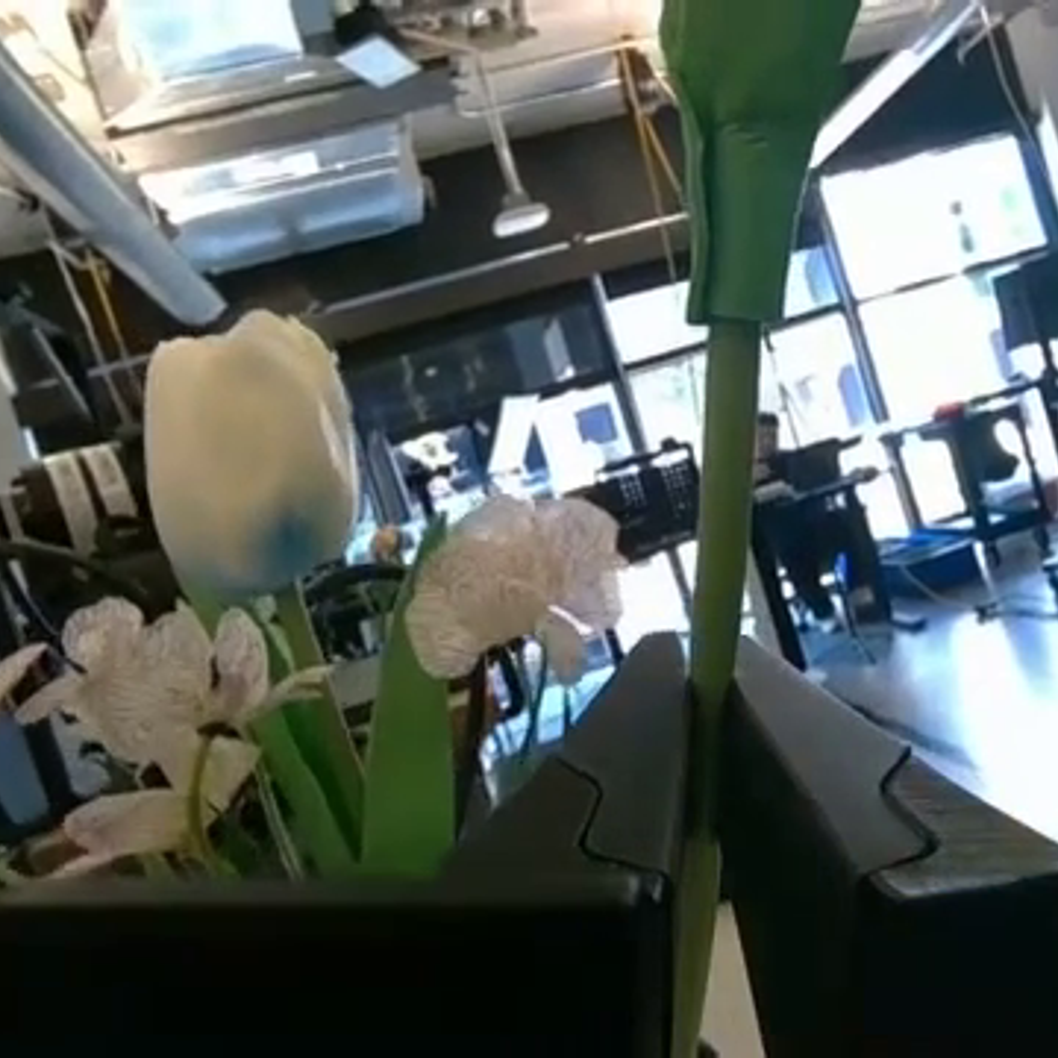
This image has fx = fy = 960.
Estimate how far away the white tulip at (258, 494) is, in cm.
16.0
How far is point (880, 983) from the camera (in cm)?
5.8
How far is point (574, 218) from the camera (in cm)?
484.8
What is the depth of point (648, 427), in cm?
490.4
